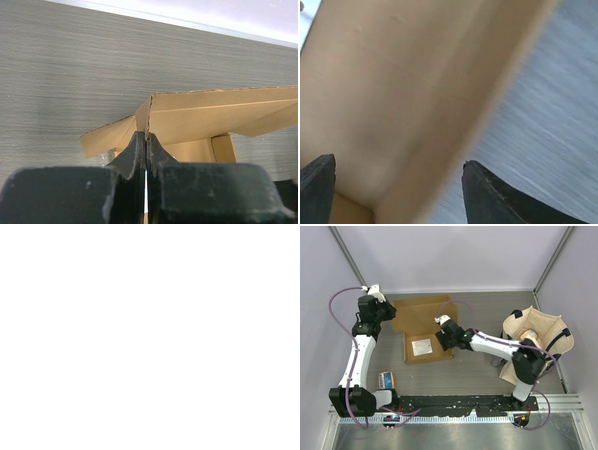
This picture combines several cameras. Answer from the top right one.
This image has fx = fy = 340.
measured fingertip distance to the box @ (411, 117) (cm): 8.4
